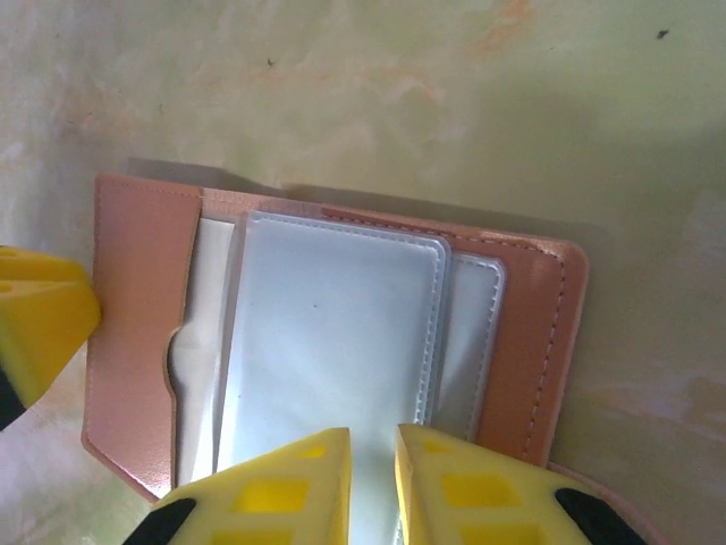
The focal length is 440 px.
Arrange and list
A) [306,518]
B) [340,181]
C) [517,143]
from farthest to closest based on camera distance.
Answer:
[340,181] > [517,143] > [306,518]

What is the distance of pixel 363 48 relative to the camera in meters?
0.10

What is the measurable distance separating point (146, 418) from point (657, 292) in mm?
149

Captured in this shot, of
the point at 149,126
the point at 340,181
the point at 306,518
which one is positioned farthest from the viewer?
the point at 149,126

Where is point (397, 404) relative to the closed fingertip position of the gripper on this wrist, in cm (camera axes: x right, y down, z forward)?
(0.5, -0.8, 0.2)

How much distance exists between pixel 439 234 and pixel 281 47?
0.233ft

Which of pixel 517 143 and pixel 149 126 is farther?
pixel 149 126

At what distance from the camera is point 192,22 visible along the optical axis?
14.0 centimetres

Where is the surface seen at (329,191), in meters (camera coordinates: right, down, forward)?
(-0.009, -0.021, 0.111)

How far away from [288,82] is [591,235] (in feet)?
0.28

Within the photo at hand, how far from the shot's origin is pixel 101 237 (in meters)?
0.15

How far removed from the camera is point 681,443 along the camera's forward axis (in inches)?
2.83

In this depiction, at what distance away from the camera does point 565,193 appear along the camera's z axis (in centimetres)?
8.1

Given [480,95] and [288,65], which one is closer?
[480,95]

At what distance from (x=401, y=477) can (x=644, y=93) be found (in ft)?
0.27

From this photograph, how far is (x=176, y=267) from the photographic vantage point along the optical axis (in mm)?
133

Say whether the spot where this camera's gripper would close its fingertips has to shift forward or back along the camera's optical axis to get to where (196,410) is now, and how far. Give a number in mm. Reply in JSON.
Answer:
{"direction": "forward", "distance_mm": 41}

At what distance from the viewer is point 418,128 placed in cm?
9.7

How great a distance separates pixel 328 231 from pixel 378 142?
0.078 feet

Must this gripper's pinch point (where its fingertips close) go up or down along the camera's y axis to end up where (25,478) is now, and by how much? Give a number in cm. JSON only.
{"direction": "down", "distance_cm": 7.1}

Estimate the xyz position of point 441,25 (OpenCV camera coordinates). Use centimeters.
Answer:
(1.6, -5.2, 9.3)

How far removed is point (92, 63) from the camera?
0.18 meters

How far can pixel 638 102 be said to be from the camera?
7.4 centimetres

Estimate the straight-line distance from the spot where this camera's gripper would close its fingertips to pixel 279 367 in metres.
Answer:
0.03

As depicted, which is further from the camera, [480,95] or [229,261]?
[229,261]

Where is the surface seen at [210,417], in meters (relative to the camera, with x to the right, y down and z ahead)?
(-0.046, 0.043, 0.130)
